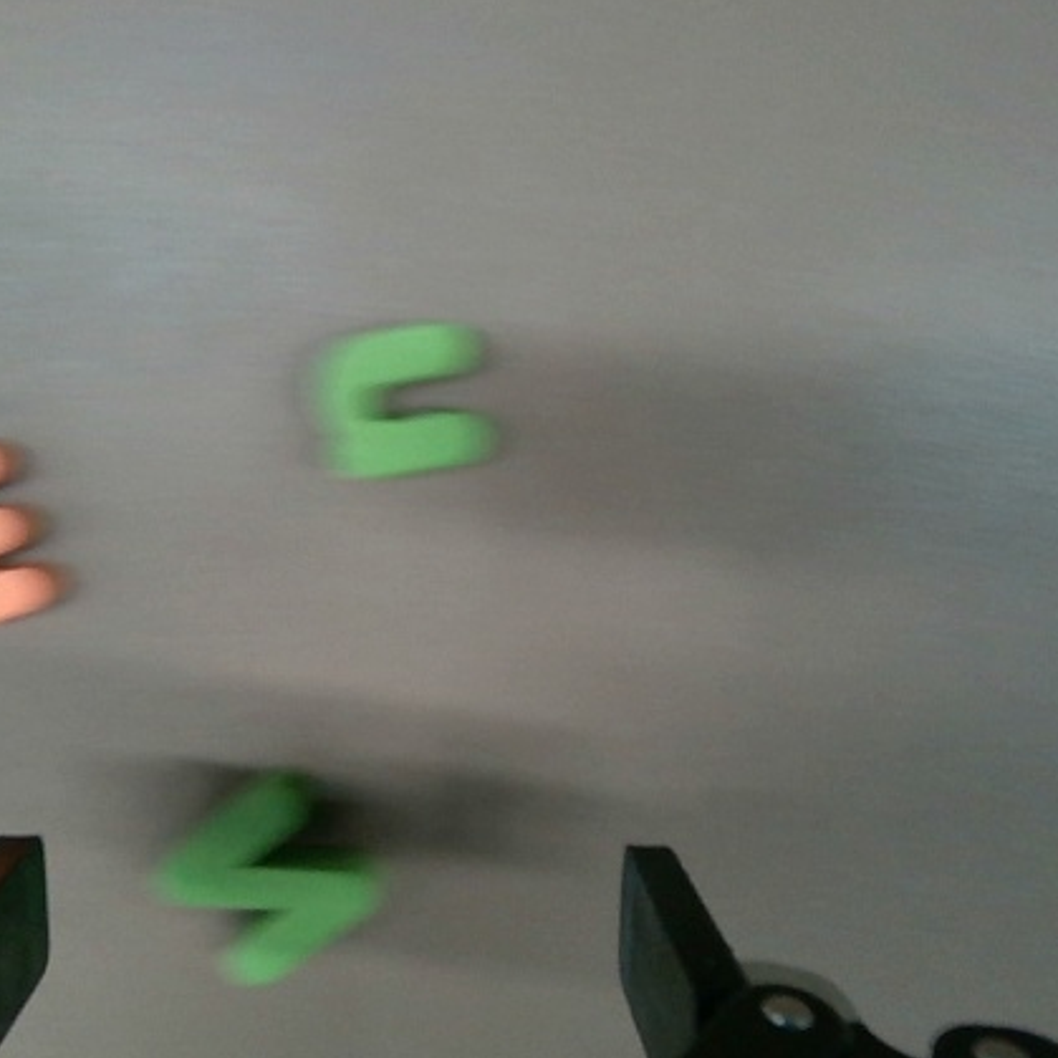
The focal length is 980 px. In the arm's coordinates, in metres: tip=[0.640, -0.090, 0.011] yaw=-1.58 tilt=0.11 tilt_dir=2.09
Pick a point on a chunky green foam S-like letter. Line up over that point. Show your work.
Chunky green foam S-like letter: pixel (263, 879)
Spot straight below the gripper: (343, 864)
Error right in the picture ≈ -0.014 m
Error up in the picture ≈ -0.002 m
Picture right, in the arm's axes = (cos(yaw), sin(yaw)) = (cos(-1.58), sin(-1.58)) = (-0.009, -1.000)
Picture up, in the arm's axes = (-sin(yaw), cos(yaw)) = (1.000, -0.009)
Move = error right × picture right + error up × picture up = -0.014 × (-0.009, -1.000) + (-0.002) × (1.000, -0.009) = (-0.002, 0.014) m
New position = tip + move = (0.640, -0.090) + (-0.002, 0.014) = (0.638, -0.076) m
Length of the move = √((-0.002)² + 0.014²) = 0.014 m
Already lined up (within 0.02 m)? 0.014 < 0.02, so yes
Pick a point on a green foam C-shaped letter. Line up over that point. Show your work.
Green foam C-shaped letter: pixel (402, 443)
Spot straight below the gripper: (343, 864)
Error right in the picture ≈ 0.012 m
Error up in the picture ≈ 0.074 m
Picture right, in the arm's axes = (cos(yaw), sin(yaw)) = (cos(-1.58), sin(-1.58)) = (-0.009, -1.000)
Picture up, in the arm's axes = (-sin(yaw), cos(yaw)) = (1.000, -0.009)
Move = error right × picture right + error up × picture up = 0.012 × (-0.009, -1.000) + 0.074 × (1.000, -0.009) = (0.074, -0.013) m
New position = tip + move = (0.640, -0.090) + (0.074, -0.013) = (0.714, -0.103) m
Length of the move = √(0.074² + (-0.013)²) = 0.075 m
Already lined up (within 0.02 m)? 0.075 ≥ 0.02, so no
